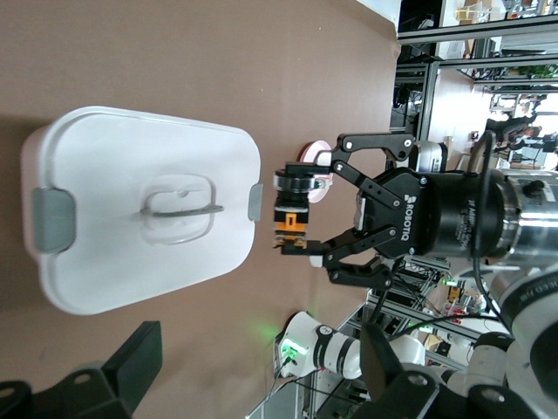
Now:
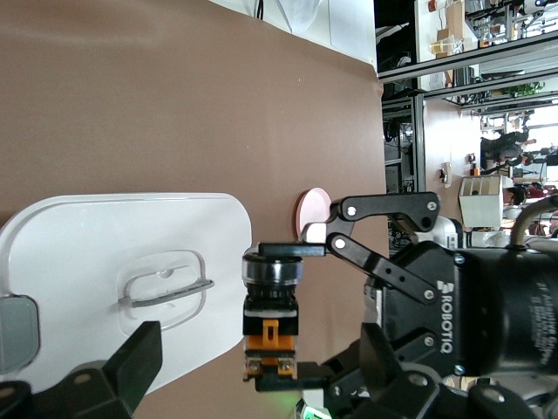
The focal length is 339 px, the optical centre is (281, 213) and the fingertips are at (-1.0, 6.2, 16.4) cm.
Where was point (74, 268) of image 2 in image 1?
[106, 174]
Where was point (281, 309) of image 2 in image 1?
[298, 207]
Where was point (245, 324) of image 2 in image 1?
[275, 215]
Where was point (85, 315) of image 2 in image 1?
[112, 218]
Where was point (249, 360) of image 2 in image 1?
[277, 236]
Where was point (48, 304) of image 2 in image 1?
[84, 201]
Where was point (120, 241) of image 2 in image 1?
[147, 157]
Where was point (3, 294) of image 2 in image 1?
[48, 186]
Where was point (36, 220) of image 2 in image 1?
[78, 124]
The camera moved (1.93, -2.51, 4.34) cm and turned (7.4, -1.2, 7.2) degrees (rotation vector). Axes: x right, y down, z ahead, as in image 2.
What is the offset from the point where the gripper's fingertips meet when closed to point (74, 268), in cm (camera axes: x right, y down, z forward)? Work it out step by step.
In image 1: (106, 174)
Lens distortion: small
Without the rotation = (106, 174) rotated by (-7.4, 1.2, -7.2) degrees = (115, 239)
Parallax in x = 115 - 74 = 41 px
Pixels from centre = 115 - 281 = -166 px
Depth = (focal length * move right - pixels from centre * move ahead) / parallax = (339 * 1.93 - (-166) * 4.34) / 41 = (654.27 - (-720.44)) / 41 = 1374.71 / 41 = 33.5 cm
Right of the camera ~ -20.8 cm
Down from the camera ~ 5.5 cm
From the fingertips = (right, down, depth) - fingertips = (-20.8, 5.5, 33.5) - (-1.0, 6.2, 16.4) = (-19.8, -0.7, 17.1) cm
Between the fingers? no
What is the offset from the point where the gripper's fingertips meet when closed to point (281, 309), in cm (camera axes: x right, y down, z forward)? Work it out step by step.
In image 1: (298, 207)
Lens distortion: small
Without the rotation = (298, 207) rotated by (-7.4, 1.2, -7.2) degrees = (307, 248)
Parallax in y = 248 - 309 = -61 px
Pixels from centre = 248 - 213 = 35 px
Depth = (focal length * move down - pixels from centre * move ahead) / parallax = (339 * (-2.51) - 35 * 4.34) / (-61) = (-850.89 - 151.9) / (-61) = -1002.79 / (-61) = 16.4 cm
Right of the camera = (x - centre x) * depth / focal length = (281 - 281) * 16.4 / 339 = 0.0 cm
Down from the camera = (y - centre y) * depth / focal length = (309 - 213) * 16.4 / 339 = 4.6 cm
From the fingertips = (right, down, depth) - fingertips = (0.0, 4.6, 16.4) - (-1.0, 6.2, 16.4) = (1.0, -1.6, 0.0) cm
Between the fingers? maybe
